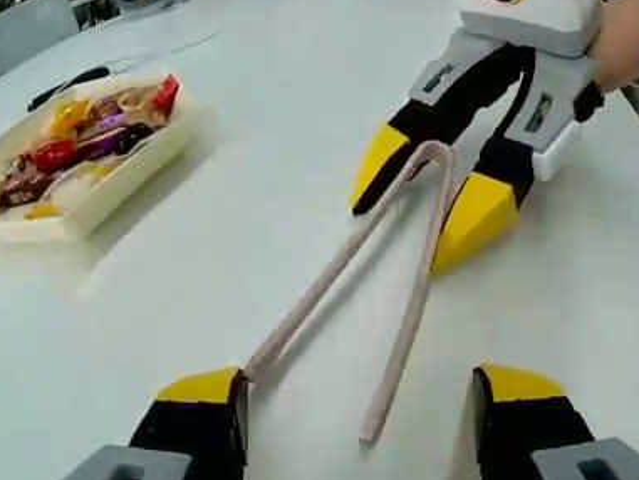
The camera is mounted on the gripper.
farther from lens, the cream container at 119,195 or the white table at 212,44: The white table.
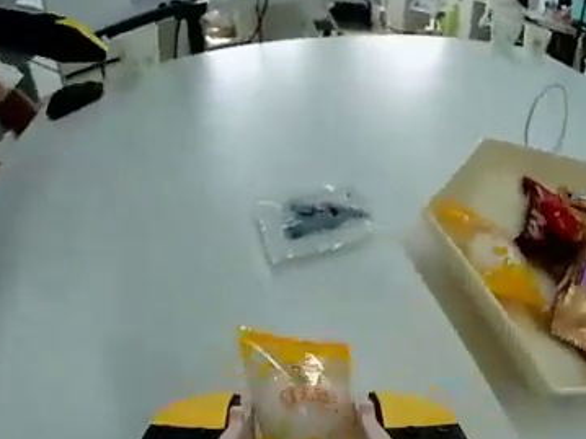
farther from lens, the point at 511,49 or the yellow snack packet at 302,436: The point at 511,49.
